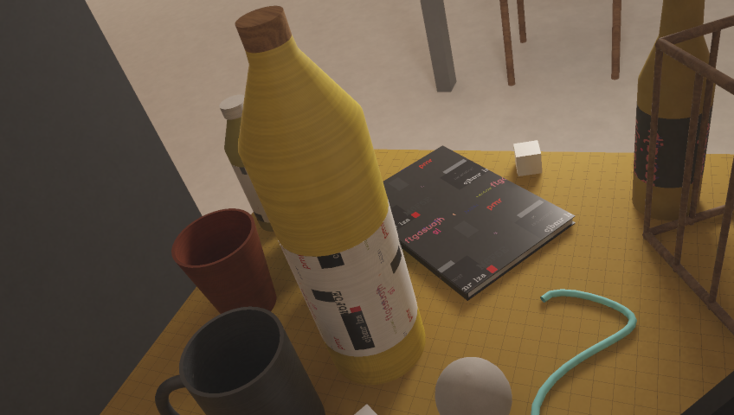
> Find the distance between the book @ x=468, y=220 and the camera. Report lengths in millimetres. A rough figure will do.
614 mm
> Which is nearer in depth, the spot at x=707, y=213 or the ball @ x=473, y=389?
the ball @ x=473, y=389
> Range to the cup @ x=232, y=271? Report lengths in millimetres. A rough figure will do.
532 mm
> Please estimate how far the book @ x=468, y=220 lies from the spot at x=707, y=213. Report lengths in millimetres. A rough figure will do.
223 mm
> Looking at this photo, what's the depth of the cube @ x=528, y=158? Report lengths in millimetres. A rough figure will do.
650 mm
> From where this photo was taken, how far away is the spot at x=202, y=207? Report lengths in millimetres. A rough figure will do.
2159 mm
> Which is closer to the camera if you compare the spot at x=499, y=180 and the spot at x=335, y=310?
the spot at x=335, y=310
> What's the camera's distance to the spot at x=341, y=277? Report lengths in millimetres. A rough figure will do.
416 mm
